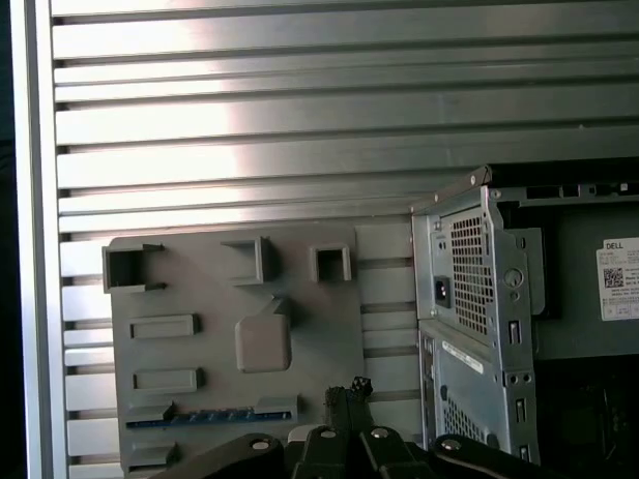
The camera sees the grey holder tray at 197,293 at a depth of 14.2 in.
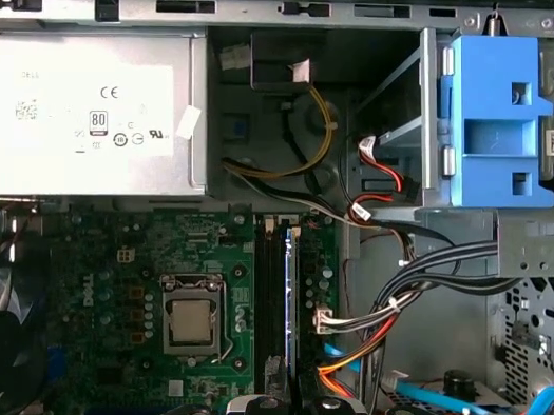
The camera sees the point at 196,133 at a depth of 7.9 in.
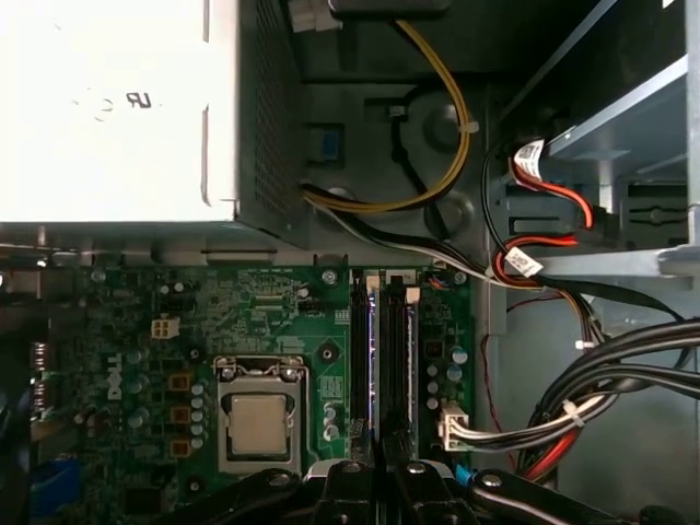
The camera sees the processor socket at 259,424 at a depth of 9.3 in.
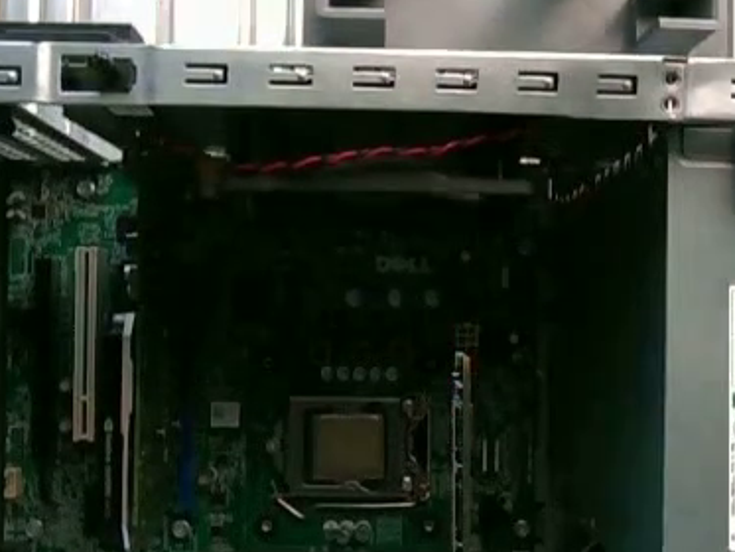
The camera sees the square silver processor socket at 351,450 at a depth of 13.9 in.
